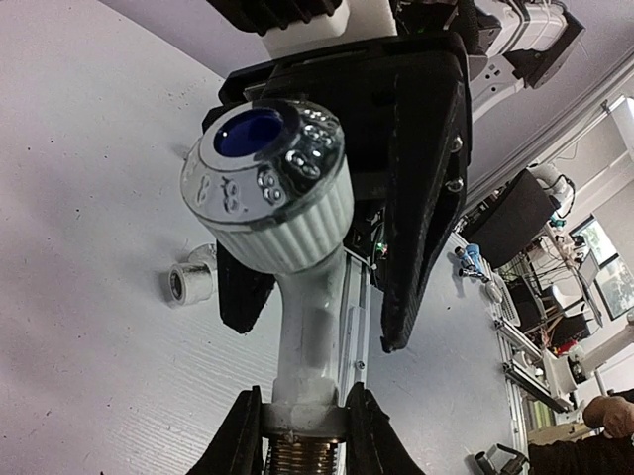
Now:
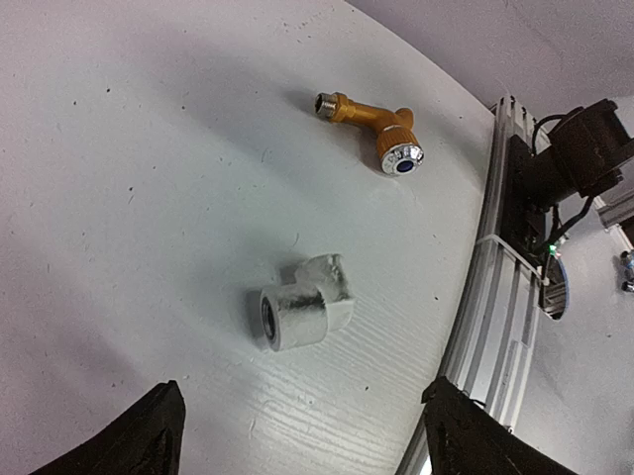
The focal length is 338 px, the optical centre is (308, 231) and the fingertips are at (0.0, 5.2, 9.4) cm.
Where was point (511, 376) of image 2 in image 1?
[354, 328]
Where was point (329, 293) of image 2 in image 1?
[211, 265]
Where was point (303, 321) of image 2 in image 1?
[199, 279]
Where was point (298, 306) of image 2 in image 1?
[194, 271]
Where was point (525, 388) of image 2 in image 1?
[369, 336]
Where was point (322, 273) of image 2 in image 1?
[206, 254]
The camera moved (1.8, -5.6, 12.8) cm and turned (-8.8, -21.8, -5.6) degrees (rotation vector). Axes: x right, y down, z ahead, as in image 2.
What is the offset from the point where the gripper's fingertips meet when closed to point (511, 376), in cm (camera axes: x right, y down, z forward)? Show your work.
In image 1: (354, 328)
Lens distortion: too large to triangulate
Estimated depth ≈ 24.1 cm
Right of the camera ≈ 17.8 cm
Down from the camera ≈ 12.7 cm
From the fingertips = (right, down, depth) - fingertips = (17.8, 12.7, 24.1) - (0.0, 5.2, 9.4) = (17.8, 7.5, 14.7) cm
Is that point where the fingertips would close? no
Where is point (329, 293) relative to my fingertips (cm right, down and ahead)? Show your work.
In image 1: (211, 265)
Lens distortion: small
Without the rotation = (211, 265) rotated by (8.8, 21.8, 5.6) degrees = (342, 209)
Disparity in y = 209 - 293 = -84 px
Pixels from centre = 209 - 231 = -22 px
Depth = (focal length * move down - pixels from centre * move ahead) / disparity = (338 * (-5.6) - (-22) * 12.8) / (-84) = (-1892.8 - (-281.6)) / (-84) = -1611.2 / (-84) = 19.2 cm
Right of the camera = (x - centre x) * depth / focal length = (329 - 308) * 19.2 / 338 = 1.2 cm
Down from the camera = (y - centre y) * depth / focal length = (293 - 231) * 19.2 / 338 = 3.5 cm
From the fingertips = (right, down, depth) - fingertips = (1.2, 3.5, 19.2) - (0.0, 5.2, 9.4) = (1.2, -1.7, 9.8) cm
Is that point where the fingertips would close? no
